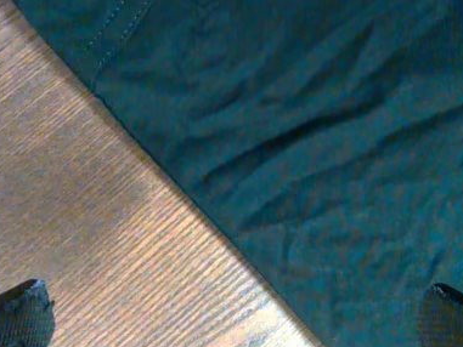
(1) Horizontal alignment with the large dark navy garment at x=366, y=87 requires moving which way, left or right?
[A] right [B] left
Solution: [A]
(2) Moving forward 260 mm along where it's aimed, does the hand stay short of the large dark navy garment at x=366, y=87?
[A] No [B] Yes
Solution: [A]
(3) On the wrist camera, does the arm need to shift up or down to be pointed dead at the large dark navy garment at x=366, y=87?
[A] down [B] up
Solution: [B]
